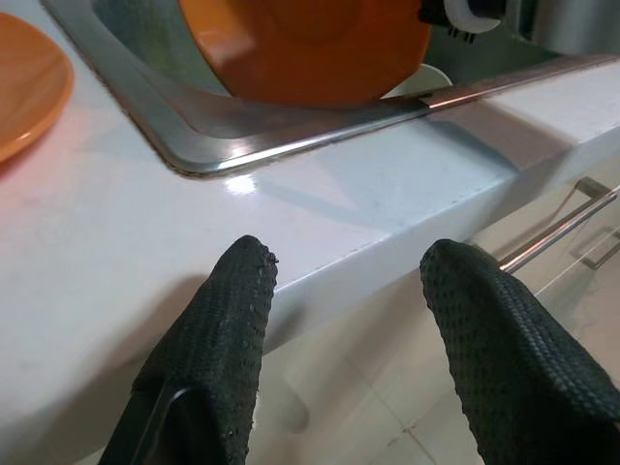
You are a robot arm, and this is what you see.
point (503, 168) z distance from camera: 8.2 in
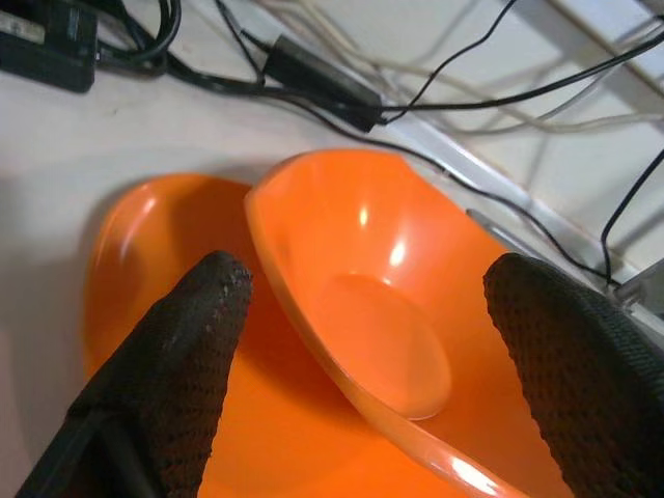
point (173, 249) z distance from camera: 7.6 in
